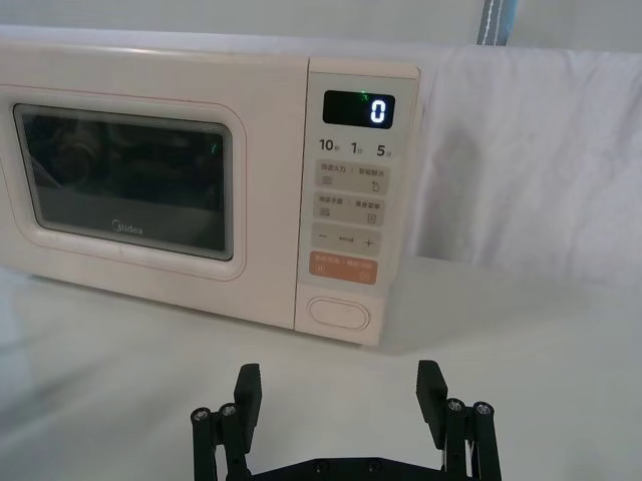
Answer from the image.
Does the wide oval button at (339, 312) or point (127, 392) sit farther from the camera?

the wide oval button at (339, 312)

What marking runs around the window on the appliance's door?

A thin reddish rounded outline

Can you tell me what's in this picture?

A pale pink microwave with a lit display sits on a white surface in front of a white cloth, with two black gripper jaws at the bottom of the view.

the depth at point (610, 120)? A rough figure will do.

22in

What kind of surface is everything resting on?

A smooth white surface

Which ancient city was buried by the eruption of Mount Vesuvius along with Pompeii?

Herculaneum

